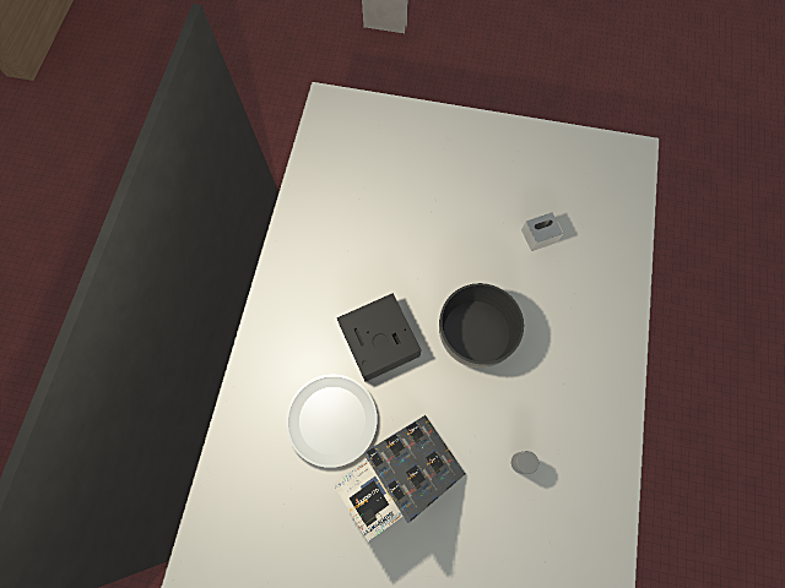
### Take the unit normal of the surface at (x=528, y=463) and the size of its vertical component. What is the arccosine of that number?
0°

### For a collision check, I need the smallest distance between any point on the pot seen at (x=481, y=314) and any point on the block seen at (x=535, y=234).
14.1 cm

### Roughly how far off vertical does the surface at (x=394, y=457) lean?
45°

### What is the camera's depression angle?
72°

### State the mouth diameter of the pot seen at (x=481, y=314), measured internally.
15.2 cm

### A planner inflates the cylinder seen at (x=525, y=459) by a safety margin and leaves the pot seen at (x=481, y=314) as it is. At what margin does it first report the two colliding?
16.5 cm

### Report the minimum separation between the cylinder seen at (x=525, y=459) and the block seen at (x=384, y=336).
25.9 cm

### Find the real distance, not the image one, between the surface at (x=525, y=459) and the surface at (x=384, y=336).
34.4 cm

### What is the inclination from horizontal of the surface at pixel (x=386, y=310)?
0°

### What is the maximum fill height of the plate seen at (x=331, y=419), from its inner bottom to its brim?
1.3 cm

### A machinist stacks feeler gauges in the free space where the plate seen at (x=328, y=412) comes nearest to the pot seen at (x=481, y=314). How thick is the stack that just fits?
17.2 cm

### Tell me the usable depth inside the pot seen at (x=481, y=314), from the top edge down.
7.5 cm

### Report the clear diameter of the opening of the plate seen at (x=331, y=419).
16.6 cm

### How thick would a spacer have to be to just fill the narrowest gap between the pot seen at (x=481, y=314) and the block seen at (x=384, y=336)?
4.5 cm

